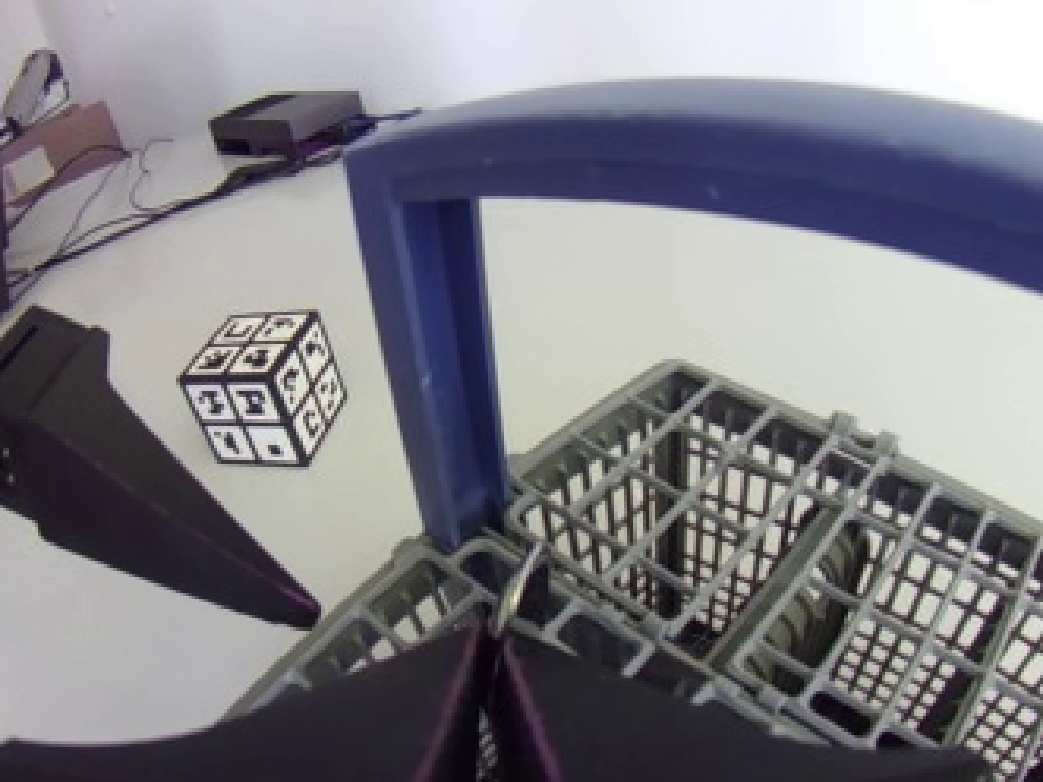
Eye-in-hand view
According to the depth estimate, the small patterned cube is 0.338 m from the camera.
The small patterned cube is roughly 0.081 m across.
